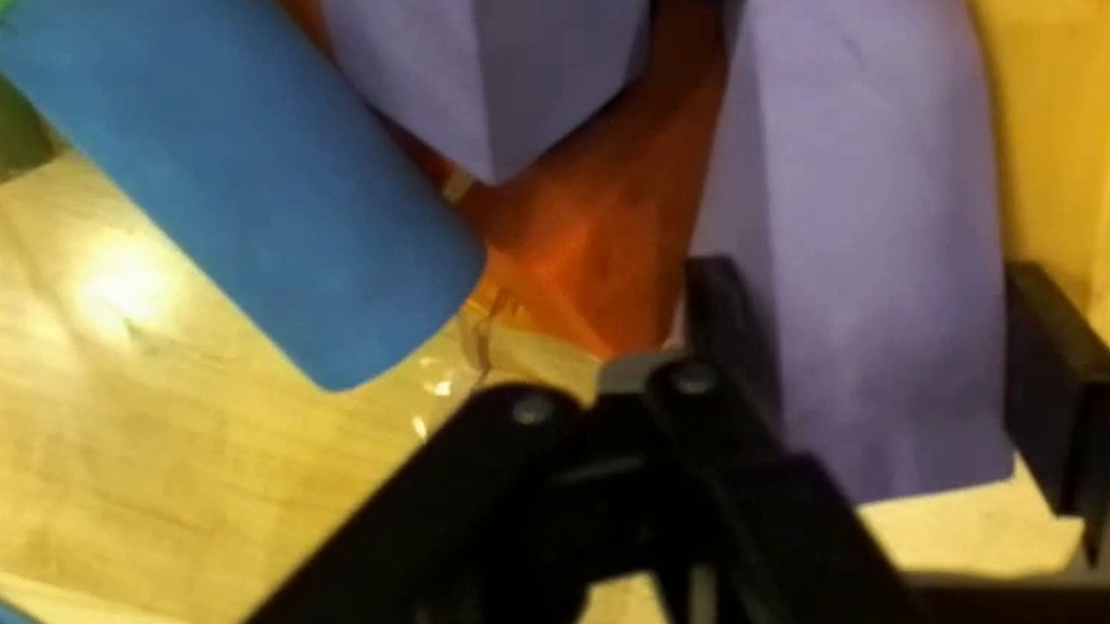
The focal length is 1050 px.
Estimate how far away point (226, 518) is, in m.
0.287
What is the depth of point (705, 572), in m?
0.101
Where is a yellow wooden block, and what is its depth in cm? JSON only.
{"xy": [1096, 127], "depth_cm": 16.1}
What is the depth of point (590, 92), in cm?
16.9
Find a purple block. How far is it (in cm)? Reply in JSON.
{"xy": [879, 171], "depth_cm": 15.4}
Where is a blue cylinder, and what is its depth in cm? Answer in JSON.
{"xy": [232, 141], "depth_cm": 16.4}
